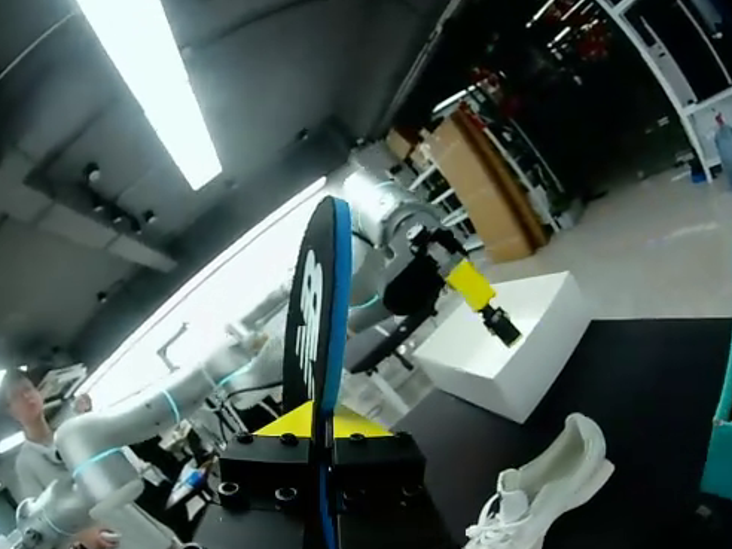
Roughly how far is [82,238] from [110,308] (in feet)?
9.51

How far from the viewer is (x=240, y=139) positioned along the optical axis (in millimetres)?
3720

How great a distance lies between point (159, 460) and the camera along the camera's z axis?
3.57 metres

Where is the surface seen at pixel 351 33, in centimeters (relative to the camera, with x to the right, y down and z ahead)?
(-5.9, -296.5, 304.4)

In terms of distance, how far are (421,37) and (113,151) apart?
142.81 inches

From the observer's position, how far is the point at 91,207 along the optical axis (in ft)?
6.74

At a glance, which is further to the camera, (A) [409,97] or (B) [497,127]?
(A) [409,97]

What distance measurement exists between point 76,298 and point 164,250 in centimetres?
167.2

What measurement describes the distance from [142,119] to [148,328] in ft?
11.62

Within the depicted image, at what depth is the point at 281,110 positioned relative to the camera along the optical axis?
150.51 inches

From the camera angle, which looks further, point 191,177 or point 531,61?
point 531,61

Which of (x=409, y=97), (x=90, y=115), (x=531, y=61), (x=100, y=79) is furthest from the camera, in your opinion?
(x=409, y=97)

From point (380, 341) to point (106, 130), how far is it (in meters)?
2.77

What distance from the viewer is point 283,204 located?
4983 mm

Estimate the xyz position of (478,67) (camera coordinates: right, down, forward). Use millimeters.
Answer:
(1318, -2283, 2794)

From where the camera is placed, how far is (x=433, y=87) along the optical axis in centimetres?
450.9

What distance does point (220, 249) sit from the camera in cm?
474.5

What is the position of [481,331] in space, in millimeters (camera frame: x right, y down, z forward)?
(271, 127, 692)

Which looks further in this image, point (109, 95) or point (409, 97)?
point (409, 97)

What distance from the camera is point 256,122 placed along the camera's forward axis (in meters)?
3.67

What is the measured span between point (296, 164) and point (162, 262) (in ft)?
9.06

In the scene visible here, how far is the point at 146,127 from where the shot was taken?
218.7 cm

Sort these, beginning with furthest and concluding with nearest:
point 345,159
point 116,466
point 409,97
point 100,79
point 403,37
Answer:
point 345,159, point 409,97, point 403,37, point 100,79, point 116,466
